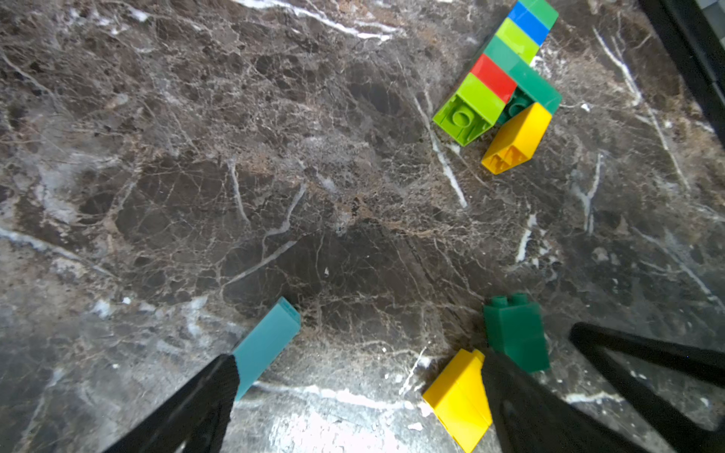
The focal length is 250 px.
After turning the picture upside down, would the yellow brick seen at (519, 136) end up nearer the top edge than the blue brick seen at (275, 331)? No.
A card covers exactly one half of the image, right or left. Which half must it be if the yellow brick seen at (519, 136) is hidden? Right.
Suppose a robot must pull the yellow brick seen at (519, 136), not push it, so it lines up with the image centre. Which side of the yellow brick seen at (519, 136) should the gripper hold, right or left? Left.
